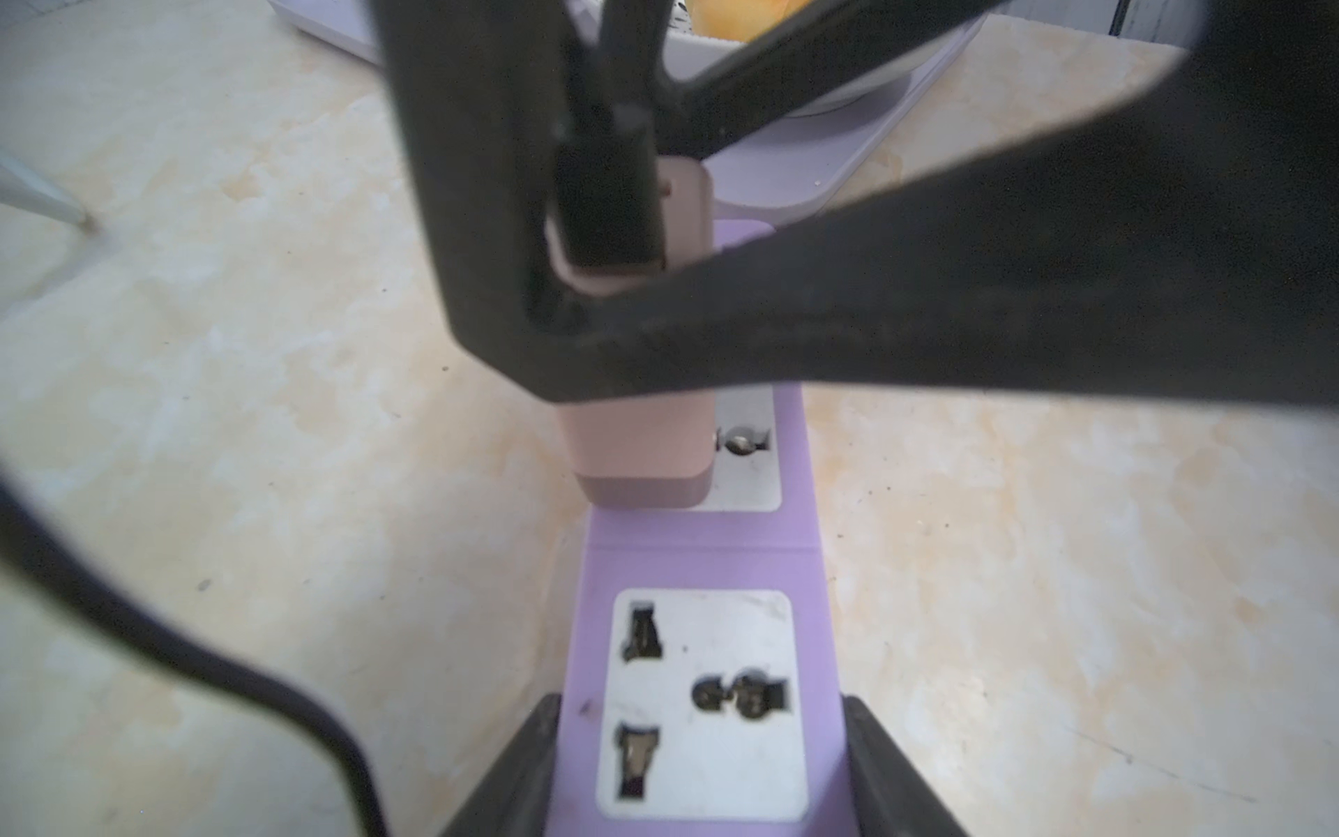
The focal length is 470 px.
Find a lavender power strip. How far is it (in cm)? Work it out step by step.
Location: (690, 550)
Edge pixels: (576, 610), (828, 610)
Span in pixels = 828 - 576 = 252 px
Real span ≈ 4.5 cm
Distance from the camera = focal length * real span / span in pixels = 470 * 4.5 / 252 = 8.4 cm
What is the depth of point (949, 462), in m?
0.136
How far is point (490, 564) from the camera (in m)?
0.117
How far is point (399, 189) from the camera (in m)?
0.195
